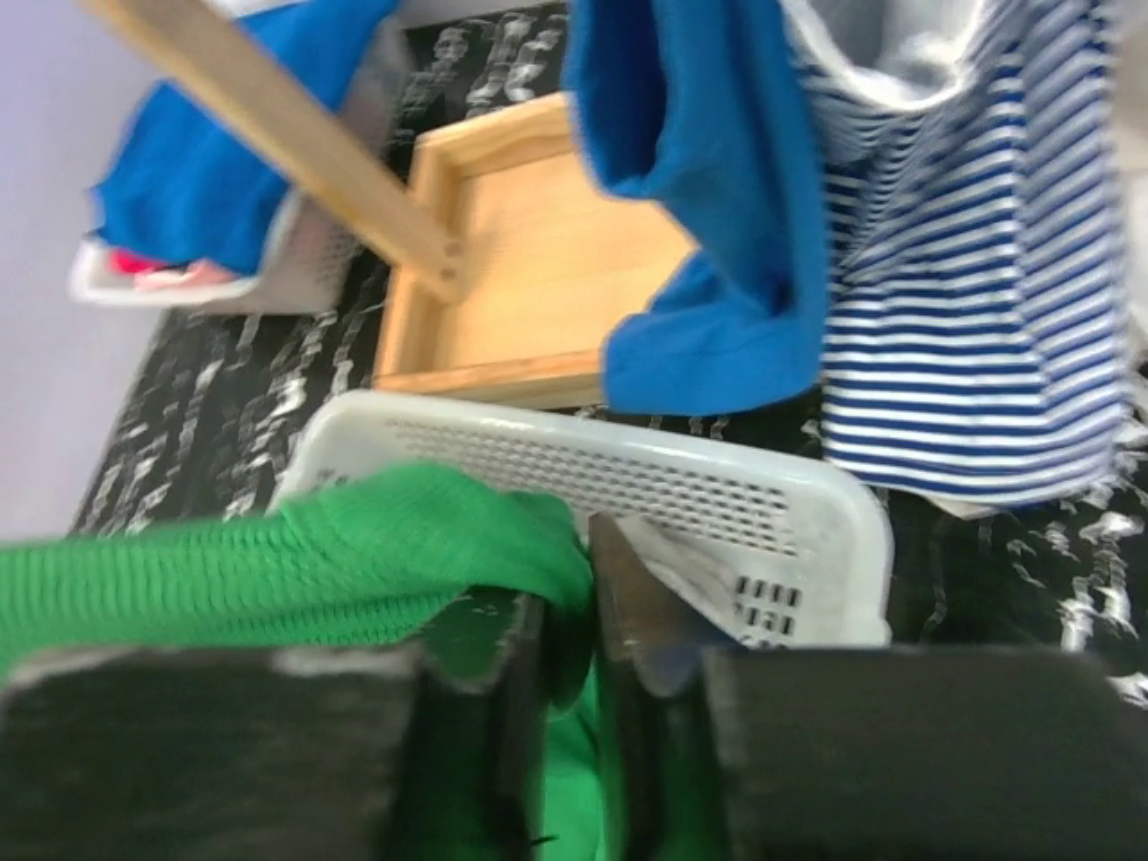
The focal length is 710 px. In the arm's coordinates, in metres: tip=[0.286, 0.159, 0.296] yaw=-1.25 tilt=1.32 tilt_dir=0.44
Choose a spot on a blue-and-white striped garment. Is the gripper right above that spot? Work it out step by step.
Blue-and-white striped garment: pixel (969, 269)
Going straight down, the gripper lands at: (797, 663)
Error right in the picture ≈ 0.112 m
Error up in the picture ≈ 0.154 m
Picture right, in the arm's axes = (cos(yaw), sin(yaw)) = (cos(-1.25), sin(-1.25)) = (0.315, -0.949)
Picture up, in the arm's axes = (-sin(yaw), cos(yaw)) = (0.949, 0.315)
Move = error right * picture right + error up * picture up = 0.112 * (0.315, -0.949) + 0.154 * (0.949, 0.315) = (0.181, -0.058) m
New position = tip + move = (0.286, 0.159) + (0.181, -0.058) = (0.467, 0.101) m
Length of the move = sqrt(0.181^2 + (-0.058)^2) = 0.190 m
Lined up (within 0.02 m)? 0.190 >= 0.02, so no
